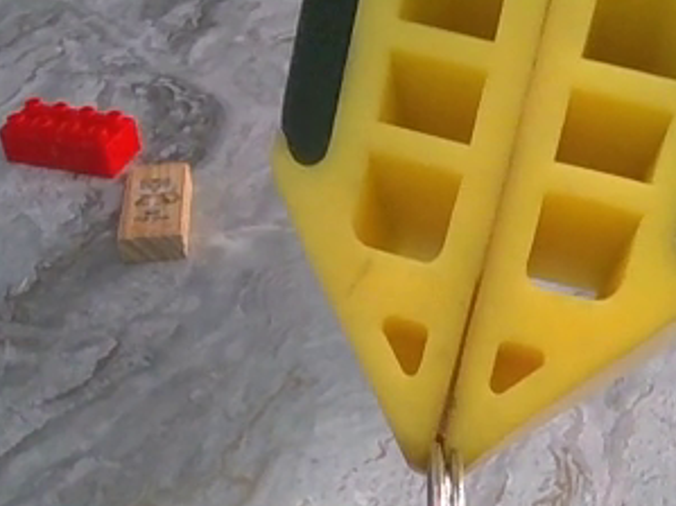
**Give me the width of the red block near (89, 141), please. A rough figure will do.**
0.04 m

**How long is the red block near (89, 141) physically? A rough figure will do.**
0.07 m

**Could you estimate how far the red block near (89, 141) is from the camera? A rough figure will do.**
0.45 m

